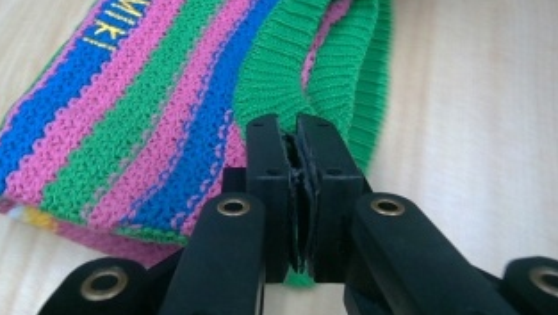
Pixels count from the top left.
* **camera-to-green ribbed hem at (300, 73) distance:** 14.9 cm
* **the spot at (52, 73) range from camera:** 13.4 cm
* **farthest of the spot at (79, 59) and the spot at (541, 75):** the spot at (541, 75)
